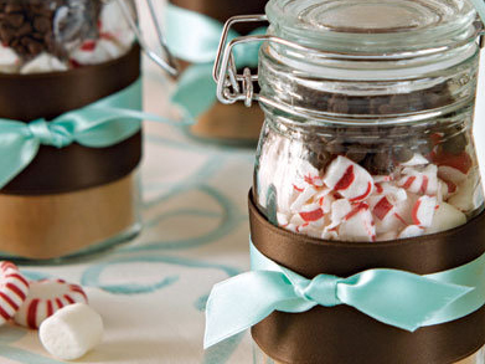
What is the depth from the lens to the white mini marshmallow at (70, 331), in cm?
63.4
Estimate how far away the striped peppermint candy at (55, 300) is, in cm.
66.1
